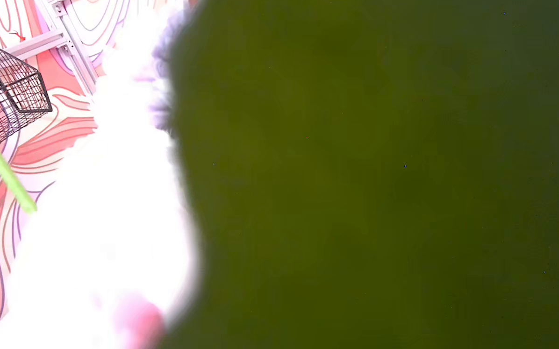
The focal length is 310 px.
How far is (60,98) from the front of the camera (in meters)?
0.666

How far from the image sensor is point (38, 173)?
24.86 inches

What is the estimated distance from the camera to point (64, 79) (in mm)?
670

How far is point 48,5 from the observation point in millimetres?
603

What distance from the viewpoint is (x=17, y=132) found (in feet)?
1.930

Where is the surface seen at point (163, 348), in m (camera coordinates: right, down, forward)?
(-0.022, 0.030, 0.060)

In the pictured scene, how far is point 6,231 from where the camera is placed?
0.583 metres

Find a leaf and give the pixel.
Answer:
[415, 146]

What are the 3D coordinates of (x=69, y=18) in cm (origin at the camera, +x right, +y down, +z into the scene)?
(-48.9, -33.9, 63.8)

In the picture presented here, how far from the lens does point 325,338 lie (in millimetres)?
63

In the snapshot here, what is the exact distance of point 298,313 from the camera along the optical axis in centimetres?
6.3
